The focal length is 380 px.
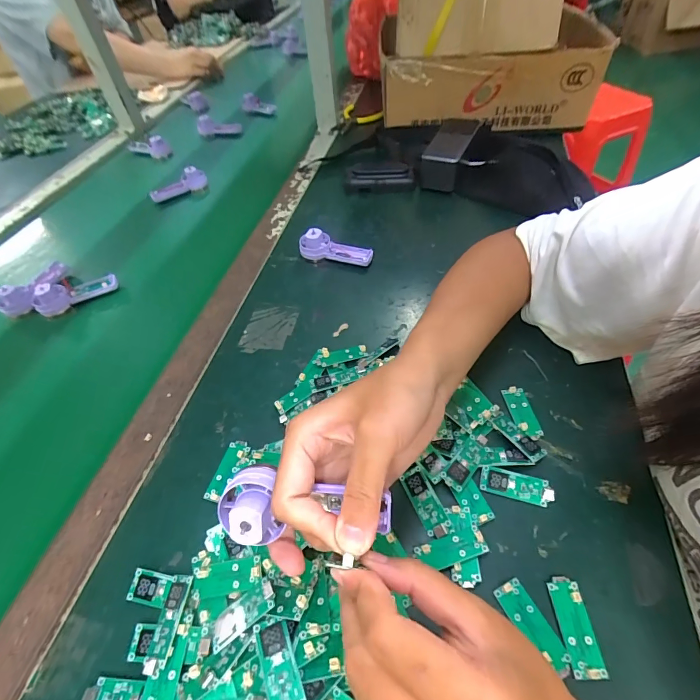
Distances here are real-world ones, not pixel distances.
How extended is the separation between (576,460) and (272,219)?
1.535 feet

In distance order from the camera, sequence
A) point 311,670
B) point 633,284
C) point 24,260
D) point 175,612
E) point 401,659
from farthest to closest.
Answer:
1. point 24,260
2. point 633,284
3. point 175,612
4. point 311,670
5. point 401,659

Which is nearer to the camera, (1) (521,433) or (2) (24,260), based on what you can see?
(1) (521,433)

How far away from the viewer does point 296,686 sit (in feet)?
0.694

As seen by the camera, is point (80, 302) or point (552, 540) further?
point (80, 302)

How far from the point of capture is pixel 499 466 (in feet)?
0.980

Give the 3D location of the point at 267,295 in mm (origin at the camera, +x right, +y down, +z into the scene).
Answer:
(-96, -64, 447)

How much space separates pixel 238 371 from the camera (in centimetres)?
38.1

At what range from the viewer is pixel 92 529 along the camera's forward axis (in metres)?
0.293

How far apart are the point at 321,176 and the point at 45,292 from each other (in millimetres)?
408

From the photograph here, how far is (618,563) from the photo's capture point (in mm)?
258

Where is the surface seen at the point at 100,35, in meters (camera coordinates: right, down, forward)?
(-0.437, -0.551, 0.669)

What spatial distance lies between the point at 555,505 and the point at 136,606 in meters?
0.304

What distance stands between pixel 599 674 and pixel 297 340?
0.335m

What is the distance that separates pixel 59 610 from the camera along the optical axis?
0.854ft

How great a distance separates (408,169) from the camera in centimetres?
56.2

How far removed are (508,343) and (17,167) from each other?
3.084ft

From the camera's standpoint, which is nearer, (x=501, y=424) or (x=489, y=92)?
(x=501, y=424)

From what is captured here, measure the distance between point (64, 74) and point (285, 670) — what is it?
1.398 metres

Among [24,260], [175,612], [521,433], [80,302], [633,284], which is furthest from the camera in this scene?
[24,260]

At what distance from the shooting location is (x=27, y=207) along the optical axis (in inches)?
24.09

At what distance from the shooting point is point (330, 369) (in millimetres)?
369

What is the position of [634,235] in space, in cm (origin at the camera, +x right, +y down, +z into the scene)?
(19.2, -7.8, 25.8)
